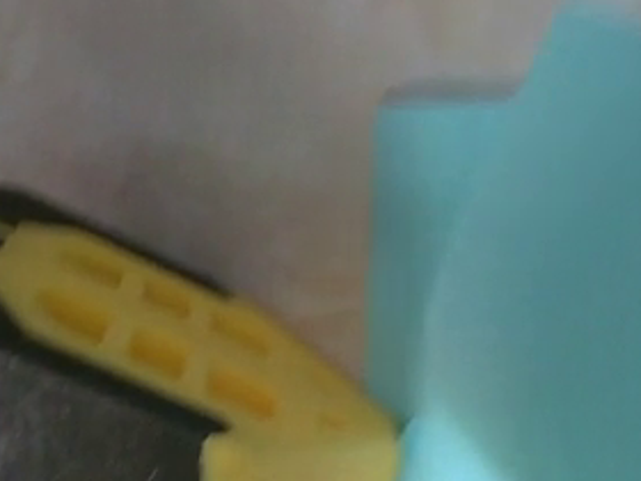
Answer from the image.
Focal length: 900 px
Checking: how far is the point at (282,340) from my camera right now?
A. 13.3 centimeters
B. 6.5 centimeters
A
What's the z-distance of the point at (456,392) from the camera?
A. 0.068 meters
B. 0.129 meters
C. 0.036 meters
B
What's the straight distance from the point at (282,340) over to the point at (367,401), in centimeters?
1.6 centimeters
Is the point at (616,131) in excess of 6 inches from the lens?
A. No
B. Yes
A
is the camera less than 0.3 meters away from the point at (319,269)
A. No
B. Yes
B
